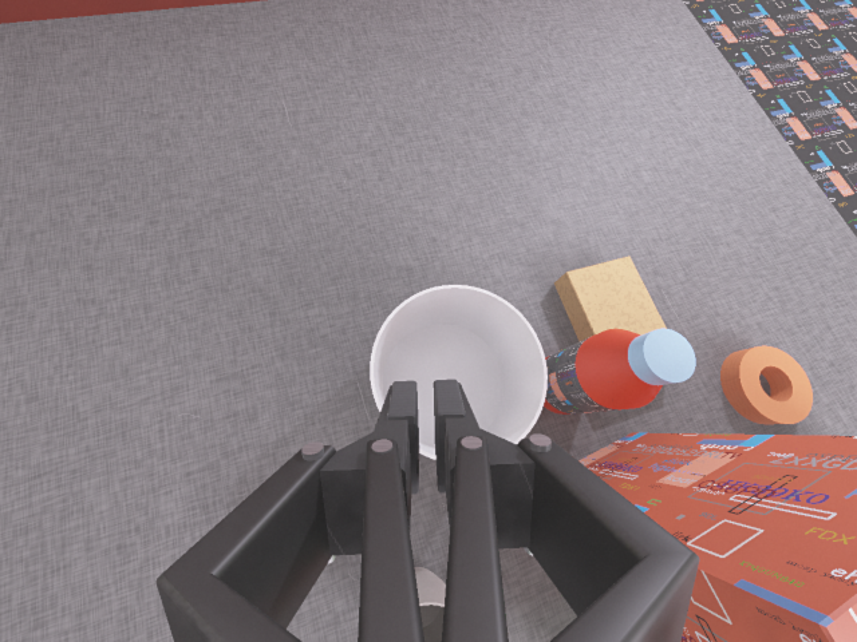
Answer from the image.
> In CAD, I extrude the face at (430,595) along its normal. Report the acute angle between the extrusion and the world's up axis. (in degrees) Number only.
89
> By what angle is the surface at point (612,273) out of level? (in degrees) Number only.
0
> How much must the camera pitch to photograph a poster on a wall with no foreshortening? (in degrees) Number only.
72
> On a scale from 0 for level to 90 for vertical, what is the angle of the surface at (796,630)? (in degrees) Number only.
90
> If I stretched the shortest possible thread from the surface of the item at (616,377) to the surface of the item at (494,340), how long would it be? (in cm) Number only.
2.2
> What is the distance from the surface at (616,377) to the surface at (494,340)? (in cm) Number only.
10.3
